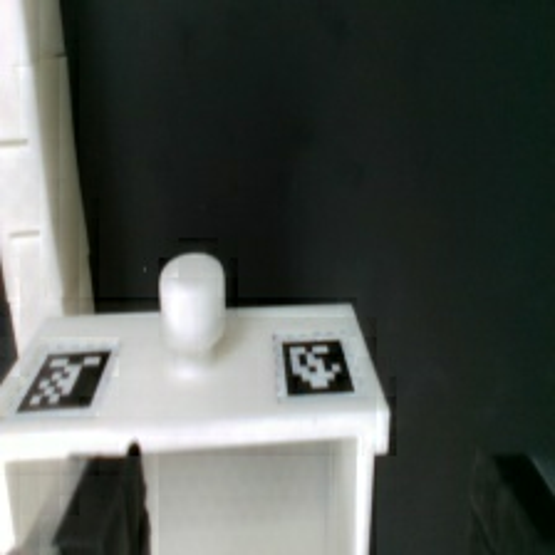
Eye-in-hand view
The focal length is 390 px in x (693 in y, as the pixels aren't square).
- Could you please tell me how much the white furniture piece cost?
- I can't tell from the photo.
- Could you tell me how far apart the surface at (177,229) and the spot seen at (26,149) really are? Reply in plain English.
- They're about 63mm apart.
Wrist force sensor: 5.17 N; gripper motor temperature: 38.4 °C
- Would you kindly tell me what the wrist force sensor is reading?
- The wrist force sensor is reading 5.17 N.
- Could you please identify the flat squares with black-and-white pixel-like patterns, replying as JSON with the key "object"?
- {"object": "fiducial marker tags"}
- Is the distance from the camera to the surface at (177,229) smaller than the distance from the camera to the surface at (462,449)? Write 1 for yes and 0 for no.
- 1
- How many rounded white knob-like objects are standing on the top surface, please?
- Just one.
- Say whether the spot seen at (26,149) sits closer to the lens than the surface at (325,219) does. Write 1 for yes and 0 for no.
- 1
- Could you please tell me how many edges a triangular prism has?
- A triangular prism has nine edges.
